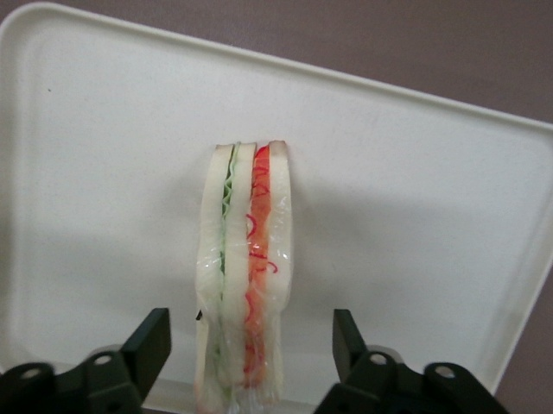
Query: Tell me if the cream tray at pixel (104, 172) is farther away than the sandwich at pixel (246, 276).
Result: Yes.
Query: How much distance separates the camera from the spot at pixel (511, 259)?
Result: 24.4 cm.
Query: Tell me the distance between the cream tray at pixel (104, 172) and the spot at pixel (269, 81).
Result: 12.4 cm.
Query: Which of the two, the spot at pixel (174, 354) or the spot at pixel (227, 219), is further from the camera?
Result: The spot at pixel (174, 354).
